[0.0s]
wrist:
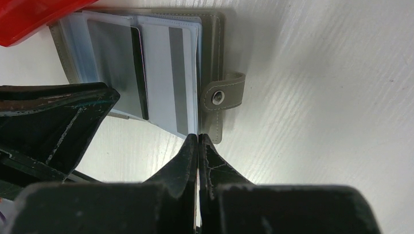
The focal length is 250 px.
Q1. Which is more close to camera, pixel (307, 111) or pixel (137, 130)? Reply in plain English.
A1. I'd say pixel (307, 111).

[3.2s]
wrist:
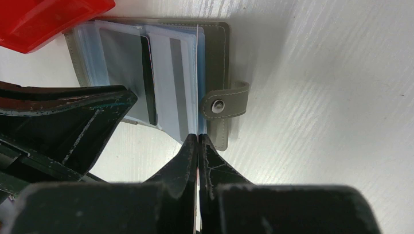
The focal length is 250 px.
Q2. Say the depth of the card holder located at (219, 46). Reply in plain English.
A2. Roughly 6.9 inches from the viewpoint.

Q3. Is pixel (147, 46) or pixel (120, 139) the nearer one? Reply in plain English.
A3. Pixel (147, 46), it seems.

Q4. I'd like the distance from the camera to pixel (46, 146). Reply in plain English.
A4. 6.7 inches from the camera.

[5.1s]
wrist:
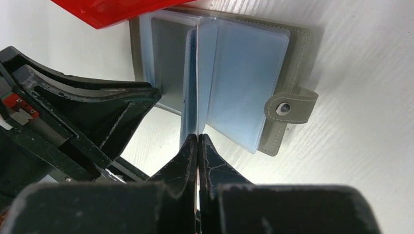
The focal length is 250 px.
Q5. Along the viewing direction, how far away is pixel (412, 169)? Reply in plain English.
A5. The camera is 7.3 inches from pixel (412, 169).

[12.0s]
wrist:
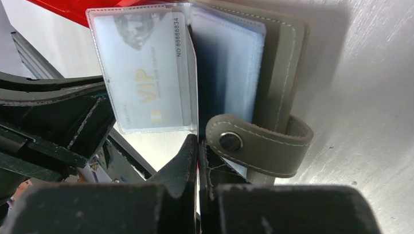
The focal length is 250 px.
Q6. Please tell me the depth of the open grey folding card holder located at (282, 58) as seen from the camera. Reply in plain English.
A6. 4.1 inches, roughly.

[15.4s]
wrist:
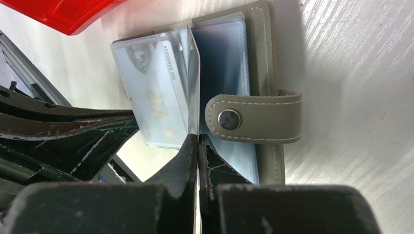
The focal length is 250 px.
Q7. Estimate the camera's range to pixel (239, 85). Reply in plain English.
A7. About 5.4 inches from the camera.

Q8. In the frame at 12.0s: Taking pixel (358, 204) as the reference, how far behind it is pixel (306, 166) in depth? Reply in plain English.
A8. The gap is 4.2 inches.

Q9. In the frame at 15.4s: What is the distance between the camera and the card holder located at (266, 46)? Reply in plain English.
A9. It's 4.8 inches away.

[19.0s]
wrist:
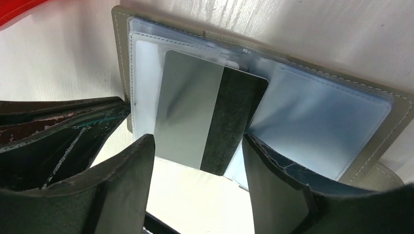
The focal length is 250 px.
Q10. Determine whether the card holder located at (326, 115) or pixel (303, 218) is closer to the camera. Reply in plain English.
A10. Pixel (303, 218) is closer.

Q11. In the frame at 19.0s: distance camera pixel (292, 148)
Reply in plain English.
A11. Estimated at 5.8 inches.

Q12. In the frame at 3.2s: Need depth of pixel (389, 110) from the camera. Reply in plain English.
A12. Approximately 6.4 inches.

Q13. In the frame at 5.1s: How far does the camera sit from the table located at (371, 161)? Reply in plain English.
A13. Somewhere near 7.7 inches.

